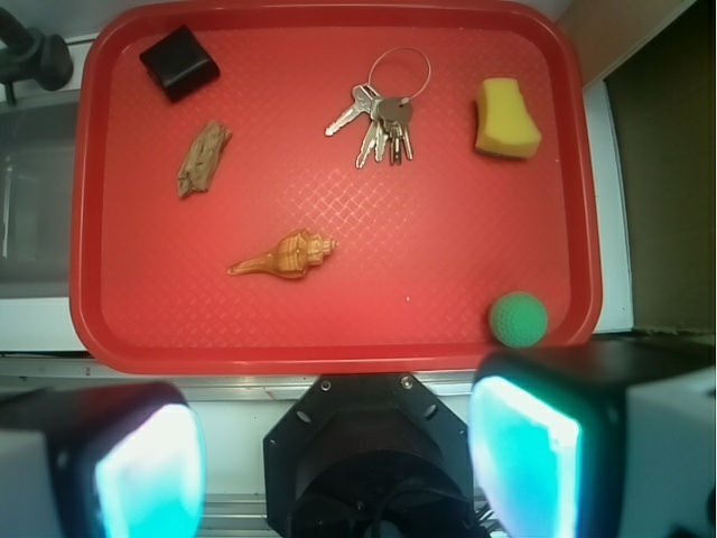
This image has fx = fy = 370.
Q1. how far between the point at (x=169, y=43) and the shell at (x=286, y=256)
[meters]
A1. 0.196 metres.

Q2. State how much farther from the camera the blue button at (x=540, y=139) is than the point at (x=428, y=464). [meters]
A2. Blue button not found.

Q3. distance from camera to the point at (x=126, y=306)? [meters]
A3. 0.278 metres.

